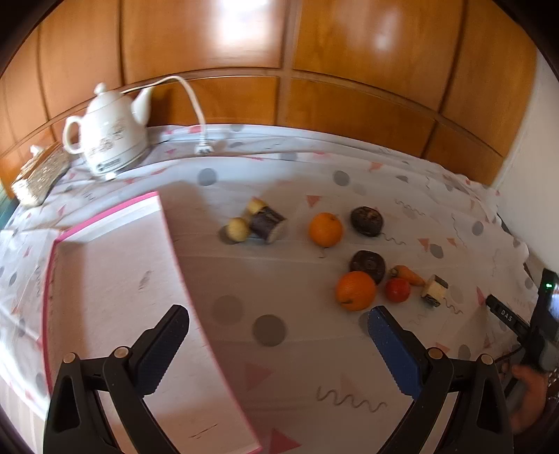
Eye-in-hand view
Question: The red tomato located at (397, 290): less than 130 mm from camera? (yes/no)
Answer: no

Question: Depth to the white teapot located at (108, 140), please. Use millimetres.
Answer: It's about 264 mm away.

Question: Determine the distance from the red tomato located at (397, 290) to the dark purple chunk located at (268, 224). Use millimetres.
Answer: They're about 156 mm apart.

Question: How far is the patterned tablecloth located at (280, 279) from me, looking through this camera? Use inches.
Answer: Close to 8.4 in.

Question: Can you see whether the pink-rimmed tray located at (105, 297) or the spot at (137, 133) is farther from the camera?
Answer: The spot at (137, 133) is the more distant one.

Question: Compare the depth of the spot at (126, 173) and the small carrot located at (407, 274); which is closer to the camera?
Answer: Looks like the small carrot located at (407, 274).

